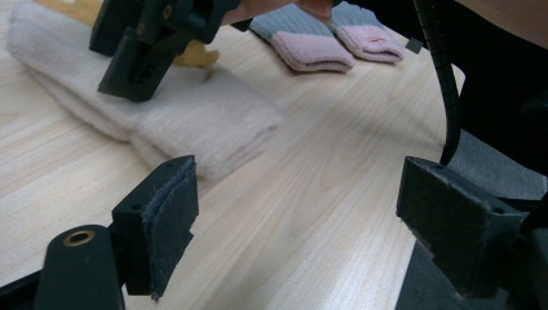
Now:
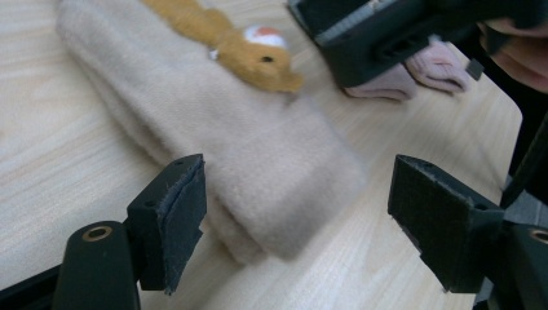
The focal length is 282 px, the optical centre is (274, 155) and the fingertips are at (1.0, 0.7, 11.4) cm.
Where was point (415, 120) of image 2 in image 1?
[359, 85]
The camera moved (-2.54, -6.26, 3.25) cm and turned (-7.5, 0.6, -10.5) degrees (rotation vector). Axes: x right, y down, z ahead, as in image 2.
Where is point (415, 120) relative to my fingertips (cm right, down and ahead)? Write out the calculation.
In image 1: (359, 85)
Lens distortion: small
With the camera's turn undone = (359, 85) rotated by (7.5, -0.6, 10.5) degrees = (374, 62)
Shift in y = 62 - 120 = -58 px
Pixels from centre = 62 - 155 = -93 px
Depth = (focal length × move down - pixels from centre × move ahead) / shift = (282 × (-6.26) - (-93) × 3.25) / (-58) = (-1765.32 - (-302.25)) / (-58) = -1463.07 / (-58) = 25.2 cm
Right of the camera ≈ 12.7 cm
Down from the camera ≈ -3.1 cm
Offset = (right, down, depth) - fingertips = (12.7, -3.1, 25.2) - (1.0, 0.7, 11.4) = (11.7, -3.8, 13.8) cm
Between the fingers? no
